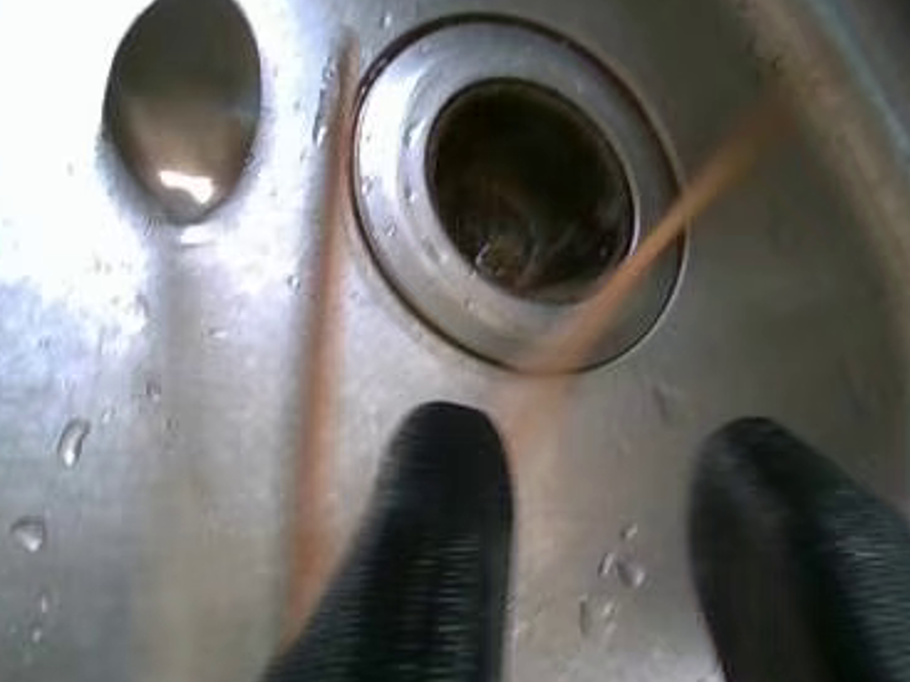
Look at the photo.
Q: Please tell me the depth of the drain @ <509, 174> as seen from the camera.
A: 0.267 m
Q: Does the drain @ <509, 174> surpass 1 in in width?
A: Yes
